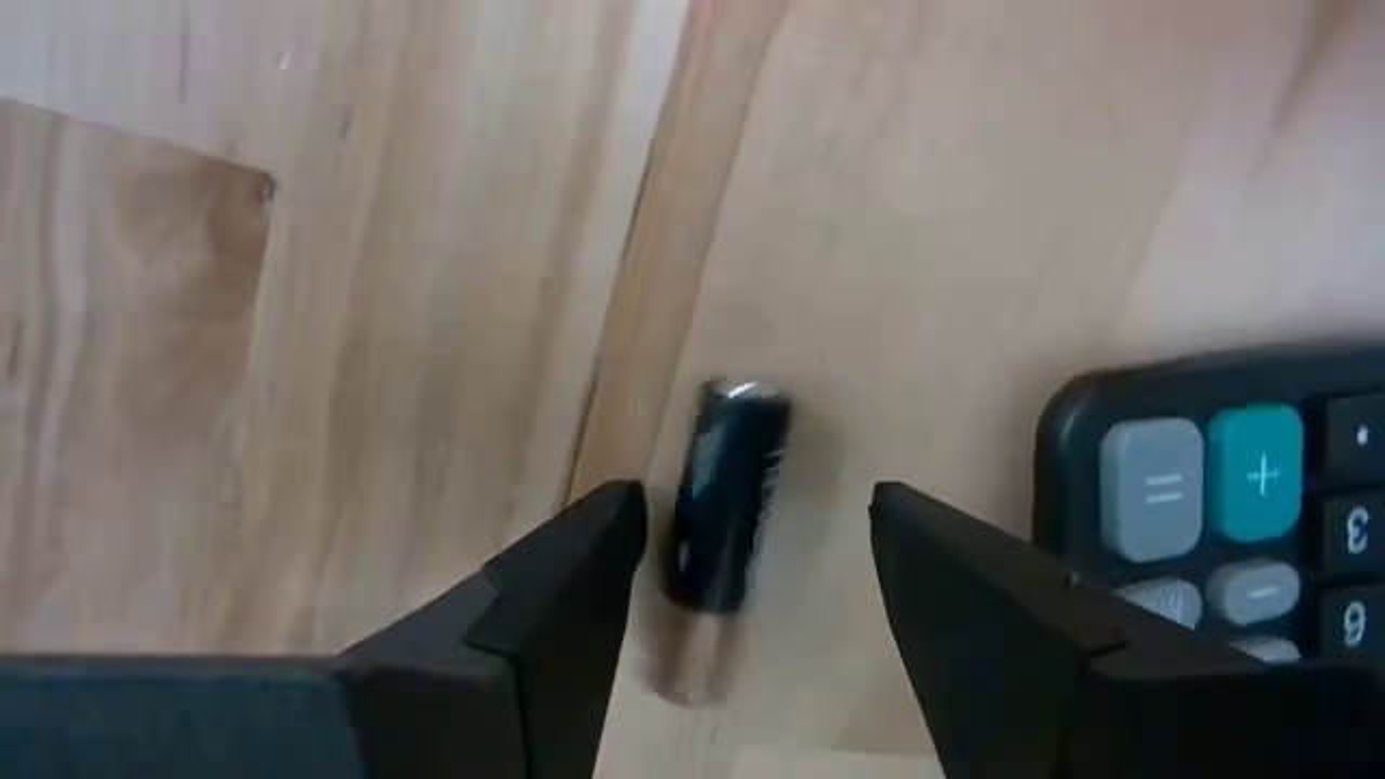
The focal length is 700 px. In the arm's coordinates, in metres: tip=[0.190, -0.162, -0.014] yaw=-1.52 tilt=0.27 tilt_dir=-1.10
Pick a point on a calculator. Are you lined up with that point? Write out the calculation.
Calculator: pixel (1223, 498)
Where the gripper would land: (761, 517)
Gap right in the image ≈ 0.072 m
Gap up in the image ≈ 0.001 m
Image right, in the arm's axes = (cos(yaw), sin(yaw)) = (cos(-1.52), sin(-1.52)) = (0.051, -0.999)
Image up, in the arm's axes = (-sin(yaw), cos(yaw)) = (0.999, 0.051)
Move = gap right × image right + gap up × image up = 0.072 × (0.051, -0.999) + 0.001 × (0.999, 0.051) = (0.005, -0.072) m
Goal = tip + move = (0.190, -0.162) + (0.005, -0.072) = (0.195, -0.234) m
Distance to move = √(0.005² + (-0.072)²) = 0.072 m
Lined up (within 0.02 m)? 0.072 ≥ 0.02, so no
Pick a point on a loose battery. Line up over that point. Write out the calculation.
Loose battery: pixel (726, 496)
Where the gripper would land: (761, 517)
Gap right in the image ≈ -0.007 m
Gap up in the image ≈ 0.005 m
Image right, in the arm's axes = (cos(yaw), sin(yaw)) = (cos(-1.52), sin(-1.52)) = (0.051, -0.999)
Image up, in the arm's axes = (-sin(yaw), cos(yaw)) = (0.999, 0.051)
Move = gap right × image right + gap up × image up = -0.007 × (0.051, -0.999) + 0.005 × (0.999, 0.051) = (0.005, 0.007) m
Goal = tip + move = (0.190, -0.162) + (0.005, 0.007) = (0.195, -0.155) m
Distance to move = √(0.005² + 0.007²) = 0.009 m
Lined up before the move (within 0.02 m)? 0.009 < 0.02, so yes
